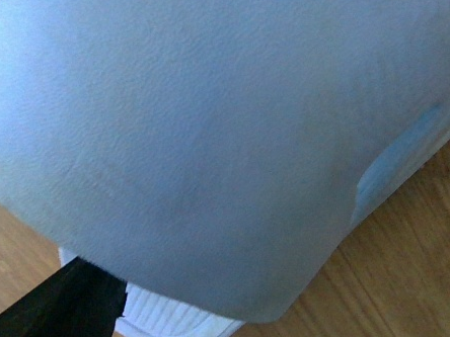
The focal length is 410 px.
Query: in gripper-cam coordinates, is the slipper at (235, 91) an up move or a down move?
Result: In image space, the end effector points at the slipper after moving up.
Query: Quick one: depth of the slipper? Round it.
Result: The range from the camera to the slipper is 0.06 m.
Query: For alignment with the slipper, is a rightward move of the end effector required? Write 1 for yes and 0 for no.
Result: 0
